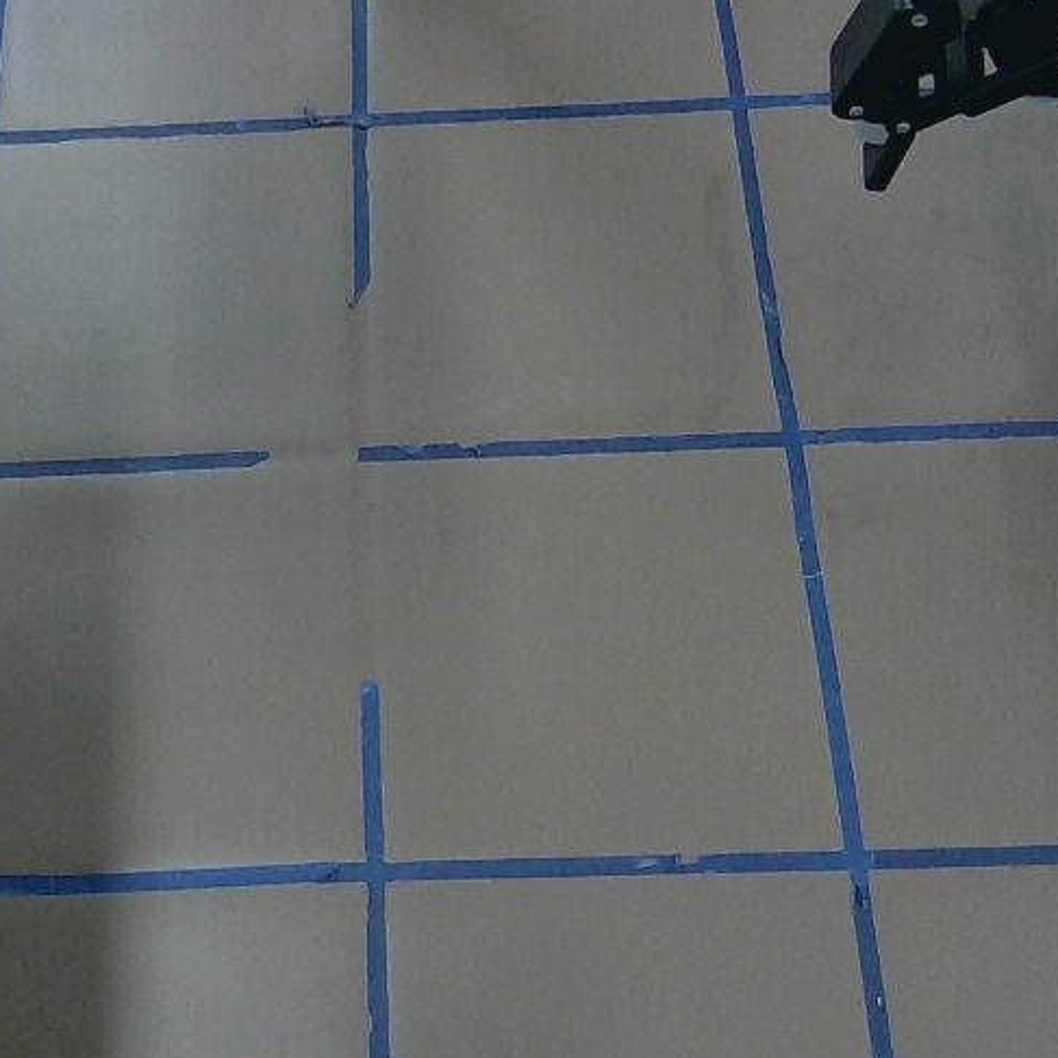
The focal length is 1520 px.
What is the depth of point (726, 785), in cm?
79.5
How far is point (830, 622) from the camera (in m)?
0.830
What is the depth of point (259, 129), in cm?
98.3
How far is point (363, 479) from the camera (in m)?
0.874
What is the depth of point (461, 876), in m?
0.782
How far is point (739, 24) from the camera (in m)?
0.993
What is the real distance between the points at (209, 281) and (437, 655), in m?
0.279
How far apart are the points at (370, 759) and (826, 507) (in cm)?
29.5
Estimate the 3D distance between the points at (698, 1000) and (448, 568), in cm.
25.9
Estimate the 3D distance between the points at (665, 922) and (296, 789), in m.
0.200
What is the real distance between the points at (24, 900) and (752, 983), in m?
0.372
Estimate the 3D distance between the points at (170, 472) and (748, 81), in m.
0.453
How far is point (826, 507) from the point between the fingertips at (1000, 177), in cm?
31.9
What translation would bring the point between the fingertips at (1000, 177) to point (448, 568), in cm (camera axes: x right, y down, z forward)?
-18.4, 16.3, 28.8
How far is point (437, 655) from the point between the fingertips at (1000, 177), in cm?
39.0
